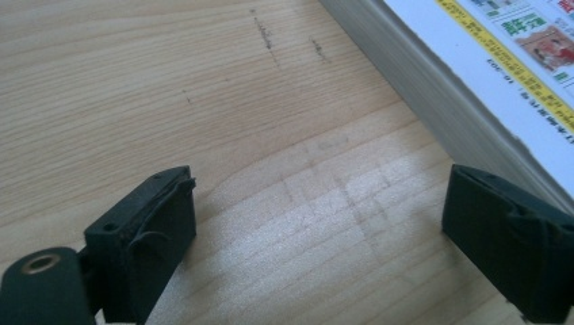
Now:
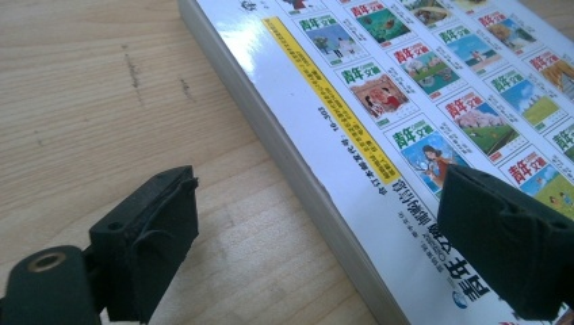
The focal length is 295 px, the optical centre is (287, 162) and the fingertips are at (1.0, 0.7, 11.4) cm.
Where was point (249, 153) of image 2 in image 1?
[396, 113]
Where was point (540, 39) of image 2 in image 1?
out of view
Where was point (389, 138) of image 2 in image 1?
[571, 93]
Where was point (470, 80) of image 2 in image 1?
out of view
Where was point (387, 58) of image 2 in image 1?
[551, 9]
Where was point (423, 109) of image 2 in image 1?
out of view
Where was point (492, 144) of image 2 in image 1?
out of view
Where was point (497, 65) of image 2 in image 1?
out of view
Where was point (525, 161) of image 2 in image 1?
out of view
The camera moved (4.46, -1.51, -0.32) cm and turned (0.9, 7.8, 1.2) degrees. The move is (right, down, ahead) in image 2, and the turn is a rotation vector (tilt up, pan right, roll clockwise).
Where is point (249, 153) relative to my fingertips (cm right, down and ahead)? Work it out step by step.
In image 1: (396, 113)
Lens distortion: small
Corrected for the turn = (396, 113) rotated by (-0.9, -7.8, -1.2) degrees = (351, 118)
Disparity in x = 351 − 249 = 102 px
Pixels from centre = 351 − 287 = 64 px
Depth = (focal length × move right − pixels from centre × move ahead) / disparity = (295 × 4.46 − 64 × (-0.32)) / 102 = (1315.7 − (-20.48)) / 102 = 1336.18 / 102 = 13.1 cm
Right of the camera = (x − centre x) × depth / focal length = (249 − 287) × 13.1 / 295 = -1.7 cm
Down from the camera = (y − centre y) × depth / focal length = (153 − 162) × 13.1 / 295 = -0.4 cm
From the fingertips = (right, down, depth) − fingertips = (-1.7, -0.4, 13.1) − (1.0, 0.7, 11.4) = (-2.7, -1.1, 1.7) cm
Between the fingers? no
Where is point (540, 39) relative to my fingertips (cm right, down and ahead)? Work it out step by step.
In image 1: out of view, so can't triangulate
Depth by eye ≈ 16.9 cm
Right of the camera ≈ 14.7 cm
Down from the camera ≈ -7.1 cm
From the fingertips = (right, down, depth) − fingertips = (14.7, -7.1, 16.9) − (1.0, 0.7, 11.4) = (13.7, -7.8, 5.5) cm
Between the fingers? no
